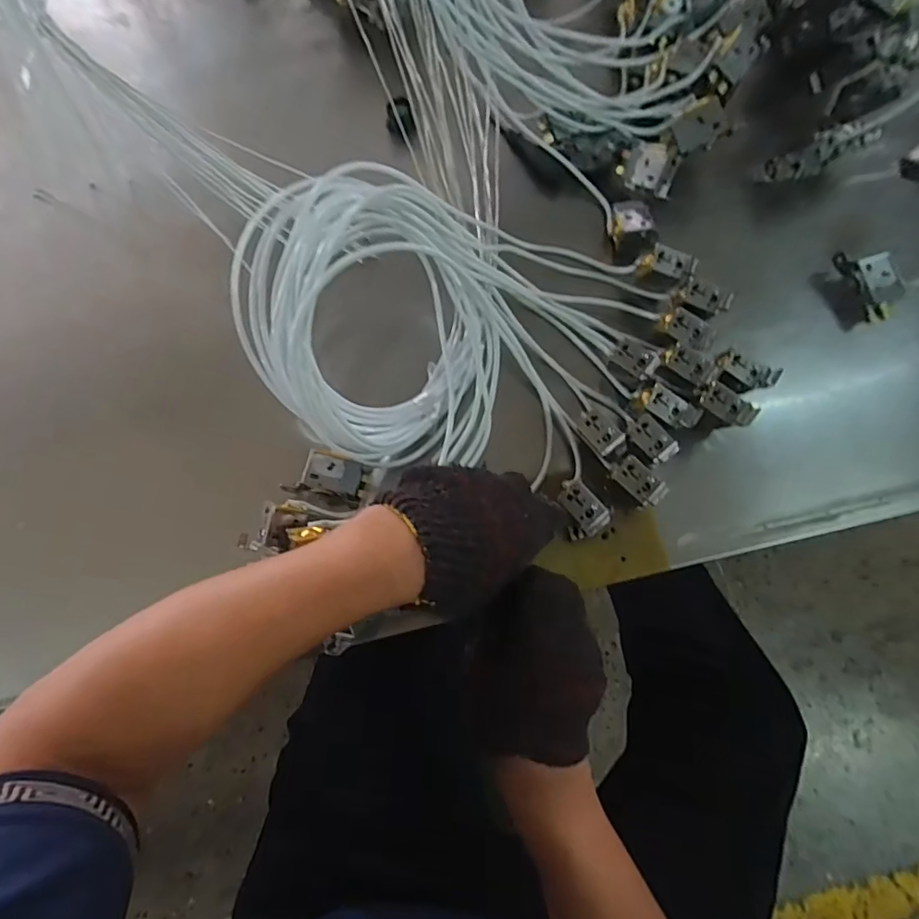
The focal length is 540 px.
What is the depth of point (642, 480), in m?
0.388
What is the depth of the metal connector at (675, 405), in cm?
41.2
